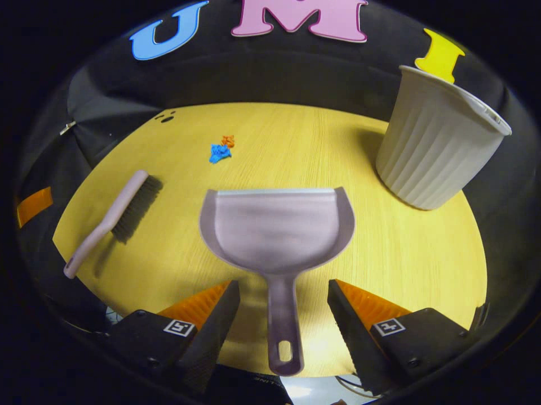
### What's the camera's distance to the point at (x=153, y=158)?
35.8 cm

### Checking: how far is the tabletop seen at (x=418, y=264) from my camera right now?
18.5 cm

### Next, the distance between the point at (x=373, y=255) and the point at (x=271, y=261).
13.7 cm

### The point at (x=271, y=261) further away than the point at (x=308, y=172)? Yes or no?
no

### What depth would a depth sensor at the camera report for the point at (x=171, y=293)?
18.0 cm

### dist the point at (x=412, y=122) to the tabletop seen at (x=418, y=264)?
23.8 cm

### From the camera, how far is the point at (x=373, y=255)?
20.6 cm

